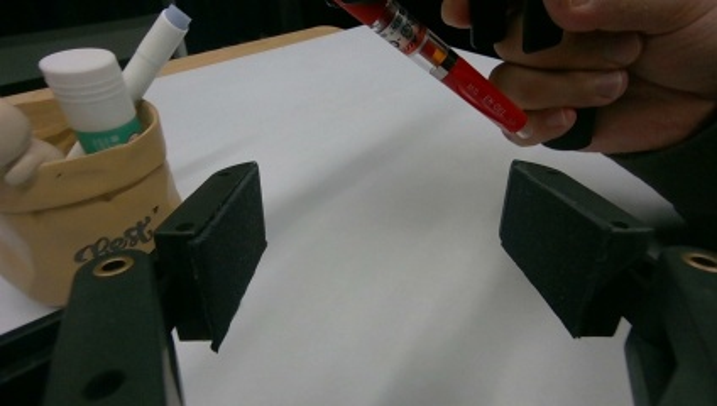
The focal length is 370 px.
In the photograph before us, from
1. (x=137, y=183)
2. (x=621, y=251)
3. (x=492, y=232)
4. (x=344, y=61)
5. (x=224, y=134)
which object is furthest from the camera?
(x=344, y=61)

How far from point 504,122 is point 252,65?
1.219ft

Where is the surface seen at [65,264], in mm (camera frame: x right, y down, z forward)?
(-128, 27, 159)

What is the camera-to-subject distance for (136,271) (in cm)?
6.8

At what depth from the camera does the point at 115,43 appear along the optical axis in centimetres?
146.2

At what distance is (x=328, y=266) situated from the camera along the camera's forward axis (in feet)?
0.69

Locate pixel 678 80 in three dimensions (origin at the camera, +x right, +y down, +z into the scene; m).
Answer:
(0.135, -0.052, 0.154)

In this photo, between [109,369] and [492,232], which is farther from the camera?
[492,232]

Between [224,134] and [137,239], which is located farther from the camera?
[224,134]

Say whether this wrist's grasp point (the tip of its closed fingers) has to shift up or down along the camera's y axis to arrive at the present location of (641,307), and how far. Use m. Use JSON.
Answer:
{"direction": "down", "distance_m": 0.018}

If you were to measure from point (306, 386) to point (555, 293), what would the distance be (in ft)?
0.37

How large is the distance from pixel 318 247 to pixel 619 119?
0.17m

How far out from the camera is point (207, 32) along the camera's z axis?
211.5 centimetres

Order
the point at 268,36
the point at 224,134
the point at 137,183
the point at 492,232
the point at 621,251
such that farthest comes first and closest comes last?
the point at 268,36 > the point at 224,134 > the point at 492,232 > the point at 137,183 > the point at 621,251

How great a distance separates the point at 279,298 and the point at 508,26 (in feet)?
0.55

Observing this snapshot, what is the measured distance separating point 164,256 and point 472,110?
1.199 feet

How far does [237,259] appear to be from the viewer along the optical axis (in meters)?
0.09

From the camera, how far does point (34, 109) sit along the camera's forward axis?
6.89 inches

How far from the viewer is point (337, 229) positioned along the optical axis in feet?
0.76

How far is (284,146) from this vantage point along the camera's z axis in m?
0.31

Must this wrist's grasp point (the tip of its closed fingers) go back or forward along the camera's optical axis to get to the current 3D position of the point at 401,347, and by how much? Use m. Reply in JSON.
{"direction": "forward", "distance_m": 0.061}

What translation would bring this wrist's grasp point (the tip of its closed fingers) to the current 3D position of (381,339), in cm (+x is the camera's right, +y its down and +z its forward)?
(0.1, 6.3, 6.4)

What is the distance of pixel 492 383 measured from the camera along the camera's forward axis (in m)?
0.16

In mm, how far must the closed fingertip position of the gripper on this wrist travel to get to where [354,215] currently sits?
133

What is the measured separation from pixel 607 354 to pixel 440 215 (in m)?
0.12

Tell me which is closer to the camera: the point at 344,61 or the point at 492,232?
the point at 492,232

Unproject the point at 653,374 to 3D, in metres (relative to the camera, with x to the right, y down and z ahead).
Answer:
(0.053, 0.031, 0.065)
